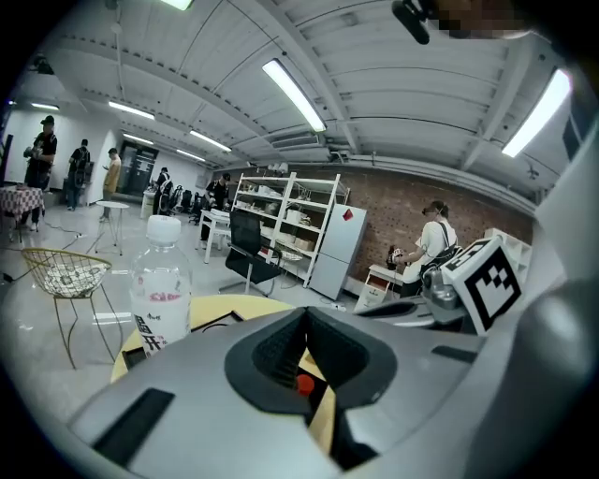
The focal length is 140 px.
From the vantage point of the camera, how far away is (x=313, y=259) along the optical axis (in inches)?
89.62

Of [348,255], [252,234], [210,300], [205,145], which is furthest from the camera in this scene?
[205,145]

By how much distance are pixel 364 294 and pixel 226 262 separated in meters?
1.83

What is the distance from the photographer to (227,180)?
8.394 ft

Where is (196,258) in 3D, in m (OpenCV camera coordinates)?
(-1.761, 0.363, 2.063)

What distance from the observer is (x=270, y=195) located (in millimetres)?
3018

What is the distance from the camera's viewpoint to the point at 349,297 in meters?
2.49

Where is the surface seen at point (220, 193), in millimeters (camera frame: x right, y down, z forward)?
(-1629, -900, 2593)

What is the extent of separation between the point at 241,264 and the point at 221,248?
1.86 metres

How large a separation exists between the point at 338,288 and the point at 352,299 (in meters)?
0.59

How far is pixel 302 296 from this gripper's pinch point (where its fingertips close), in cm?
212.3

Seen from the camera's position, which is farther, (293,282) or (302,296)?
(293,282)

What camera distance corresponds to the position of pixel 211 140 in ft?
9.61

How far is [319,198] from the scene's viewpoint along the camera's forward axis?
3043 mm

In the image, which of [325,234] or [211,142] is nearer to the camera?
[325,234]

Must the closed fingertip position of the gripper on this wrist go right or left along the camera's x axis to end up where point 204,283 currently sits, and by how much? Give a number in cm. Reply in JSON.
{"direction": "left", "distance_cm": 122.2}

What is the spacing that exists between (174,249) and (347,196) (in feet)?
9.51

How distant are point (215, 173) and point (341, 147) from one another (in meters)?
5.31

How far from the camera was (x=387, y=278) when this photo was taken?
5.742ft

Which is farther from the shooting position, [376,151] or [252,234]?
[376,151]

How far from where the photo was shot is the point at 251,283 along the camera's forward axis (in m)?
1.94

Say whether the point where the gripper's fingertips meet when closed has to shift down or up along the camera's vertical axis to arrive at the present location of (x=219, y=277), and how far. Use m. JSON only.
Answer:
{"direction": "down", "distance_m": 0.516}

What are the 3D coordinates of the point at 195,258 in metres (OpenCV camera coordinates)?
(-1.774, 0.363, 2.053)

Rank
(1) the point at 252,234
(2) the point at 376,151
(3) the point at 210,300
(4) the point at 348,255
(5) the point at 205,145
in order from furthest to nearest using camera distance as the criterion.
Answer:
(5) the point at 205,145, (2) the point at 376,151, (4) the point at 348,255, (1) the point at 252,234, (3) the point at 210,300

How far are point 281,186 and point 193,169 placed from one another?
4.26 metres

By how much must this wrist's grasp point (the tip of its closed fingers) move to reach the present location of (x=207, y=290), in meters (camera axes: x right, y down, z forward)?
(-1.108, 0.578, 1.330)

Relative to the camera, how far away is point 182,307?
0.10m
